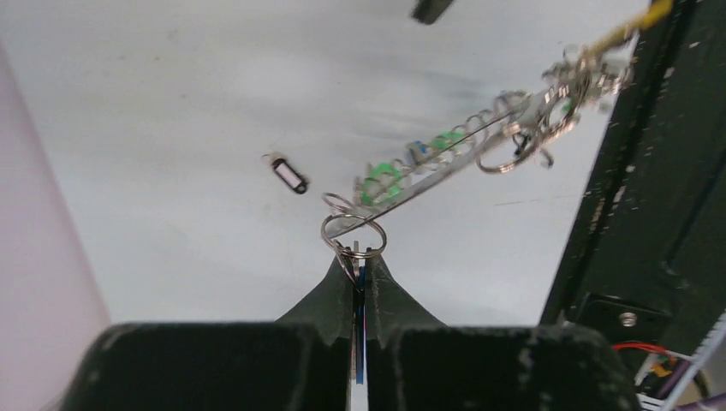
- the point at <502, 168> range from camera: 34 centimetres
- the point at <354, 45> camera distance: 33 centimetres
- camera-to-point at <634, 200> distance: 32 centimetres
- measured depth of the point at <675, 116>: 28 centimetres
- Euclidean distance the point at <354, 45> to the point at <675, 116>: 27 centimetres
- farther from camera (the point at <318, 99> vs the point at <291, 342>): The point at <318, 99>
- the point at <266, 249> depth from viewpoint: 49 centimetres
